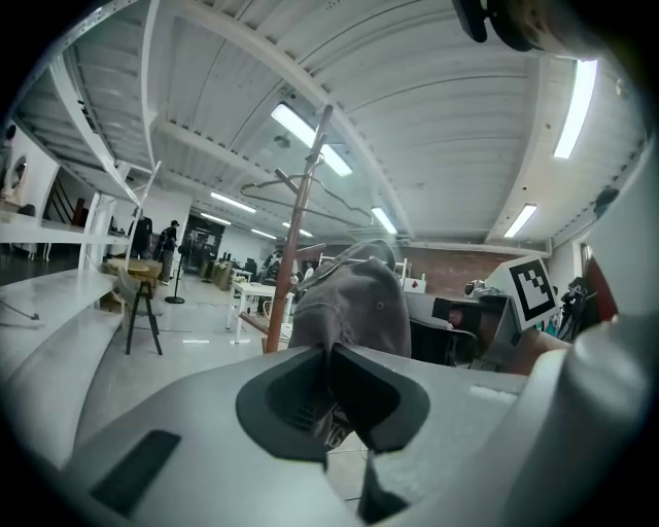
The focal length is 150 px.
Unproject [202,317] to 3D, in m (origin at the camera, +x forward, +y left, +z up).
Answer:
(2.175, 2.199, -0.926)

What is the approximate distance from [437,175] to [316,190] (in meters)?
2.42

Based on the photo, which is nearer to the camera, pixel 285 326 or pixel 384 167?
pixel 285 326

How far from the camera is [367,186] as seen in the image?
2.79 meters

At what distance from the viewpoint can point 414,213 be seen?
130.82 inches

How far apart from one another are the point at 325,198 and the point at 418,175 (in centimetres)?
212.2

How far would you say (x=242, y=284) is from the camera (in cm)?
206.7

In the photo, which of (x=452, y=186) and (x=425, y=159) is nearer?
(x=425, y=159)

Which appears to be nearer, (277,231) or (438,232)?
(438,232)

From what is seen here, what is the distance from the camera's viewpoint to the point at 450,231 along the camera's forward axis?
11.543 feet

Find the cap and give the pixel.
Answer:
[354, 304]

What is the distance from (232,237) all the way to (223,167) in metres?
2.80

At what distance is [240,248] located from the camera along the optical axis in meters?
5.12

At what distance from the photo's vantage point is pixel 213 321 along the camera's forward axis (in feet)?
7.16

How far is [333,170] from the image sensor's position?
253.1cm

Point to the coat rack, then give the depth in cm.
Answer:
(292, 232), 40.7 cm

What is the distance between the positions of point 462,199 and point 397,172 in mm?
1407

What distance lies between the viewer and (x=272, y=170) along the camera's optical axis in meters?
2.76

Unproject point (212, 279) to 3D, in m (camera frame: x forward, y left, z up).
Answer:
(5.029, 4.382, -0.575)
